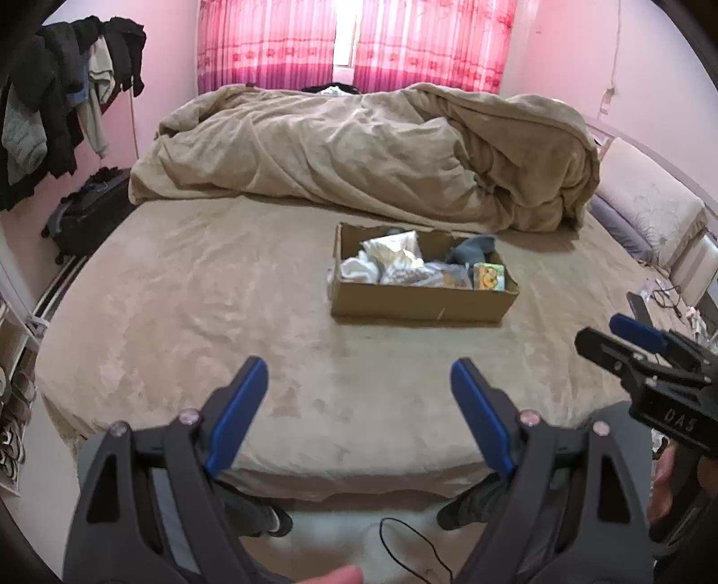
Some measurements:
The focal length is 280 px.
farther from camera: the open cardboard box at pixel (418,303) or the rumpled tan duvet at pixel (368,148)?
The rumpled tan duvet, I'd say.

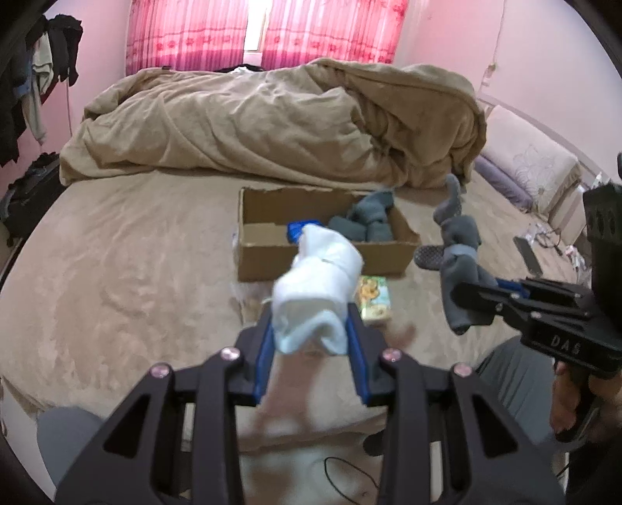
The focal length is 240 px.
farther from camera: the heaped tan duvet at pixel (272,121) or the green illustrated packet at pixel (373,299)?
The heaped tan duvet, I'd say.

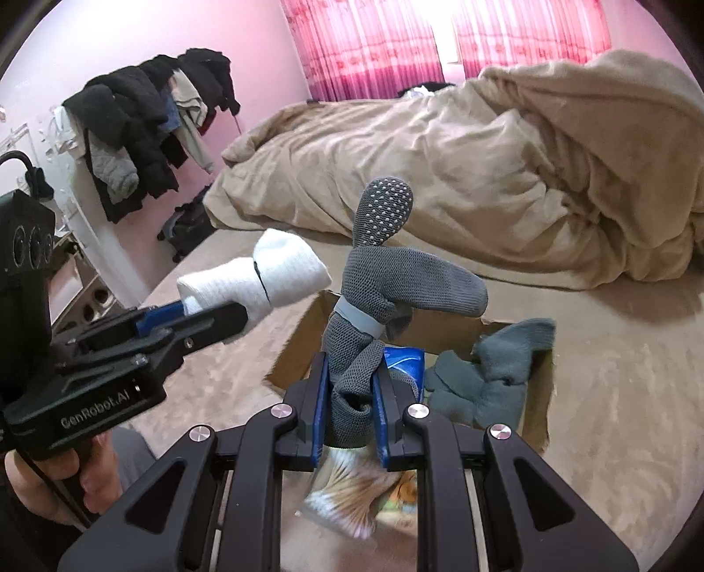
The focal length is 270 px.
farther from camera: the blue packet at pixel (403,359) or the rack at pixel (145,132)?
The rack, I'd say.

